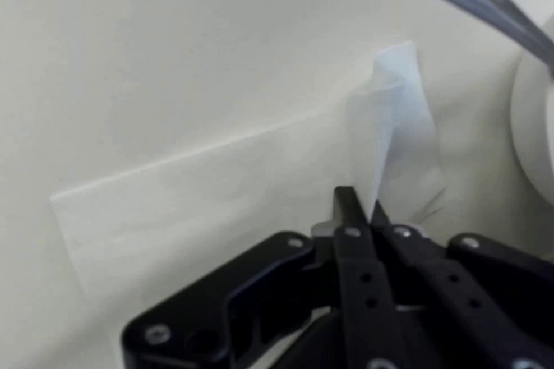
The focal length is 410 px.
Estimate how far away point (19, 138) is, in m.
0.16
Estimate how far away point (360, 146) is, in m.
0.18
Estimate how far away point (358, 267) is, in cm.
10.2
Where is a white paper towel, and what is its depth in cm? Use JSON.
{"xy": [158, 222], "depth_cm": 17.3}
